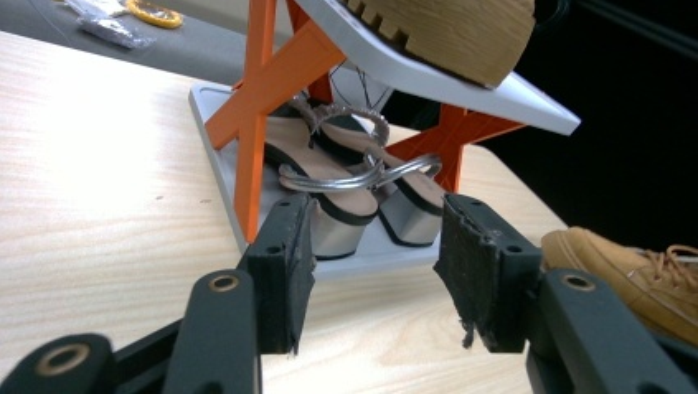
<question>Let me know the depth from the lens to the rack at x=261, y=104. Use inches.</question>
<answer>From the lens, the rack at x=261, y=104 is about 9.5 in away.</answer>
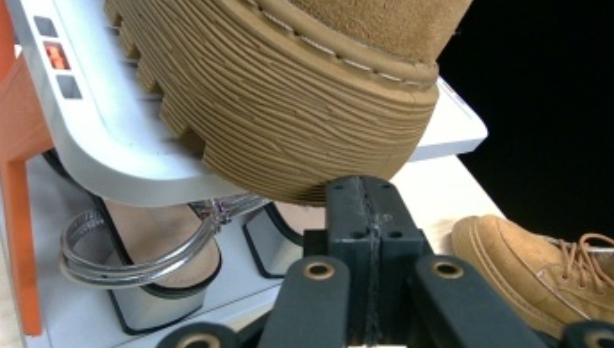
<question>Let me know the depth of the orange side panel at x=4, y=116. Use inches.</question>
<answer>From the lens, the orange side panel at x=4, y=116 is about 6.7 in away.</answer>
